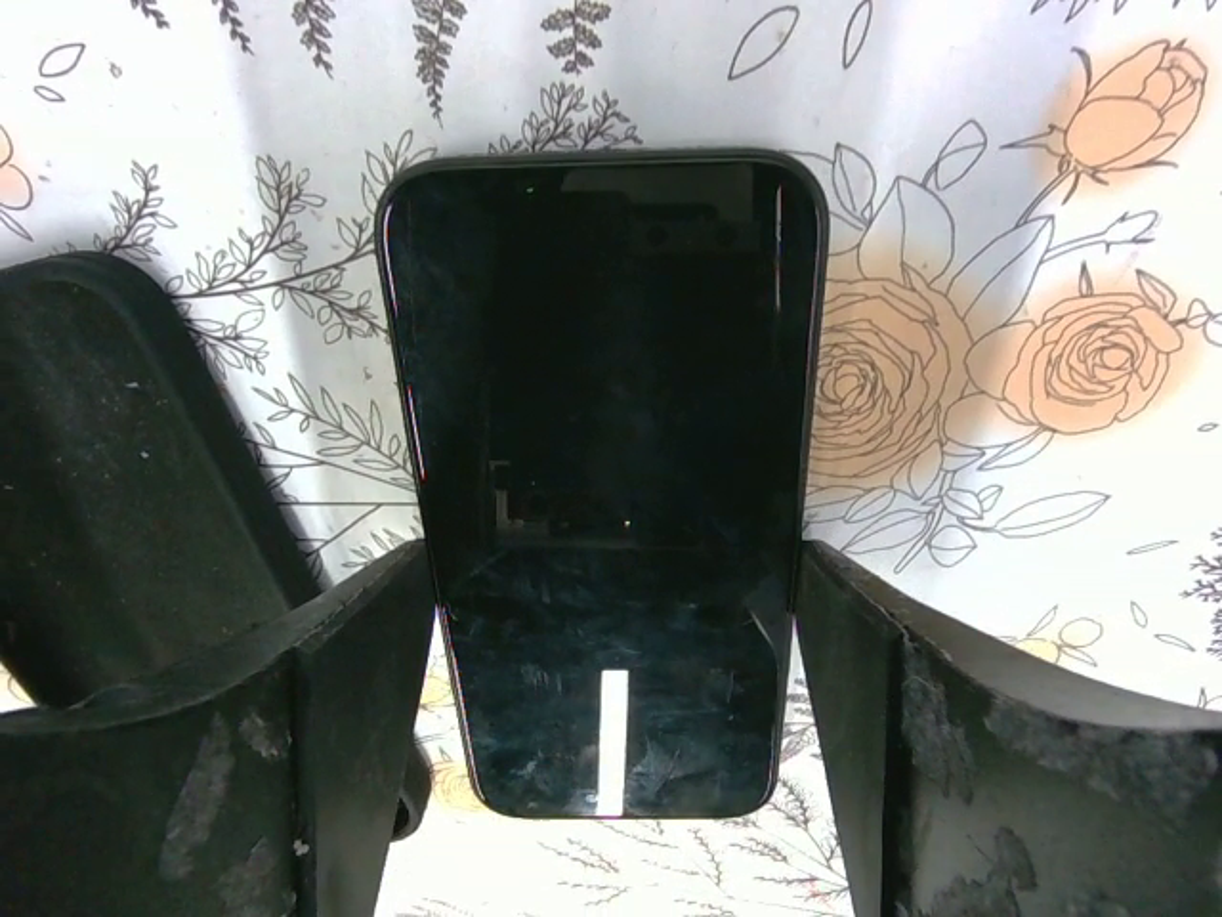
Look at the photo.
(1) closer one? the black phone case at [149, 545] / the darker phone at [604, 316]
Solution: The darker phone, I think.
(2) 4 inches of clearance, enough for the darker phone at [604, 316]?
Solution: Yep.
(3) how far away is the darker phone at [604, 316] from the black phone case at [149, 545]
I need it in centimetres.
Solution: Around 11.3 centimetres, point to point.
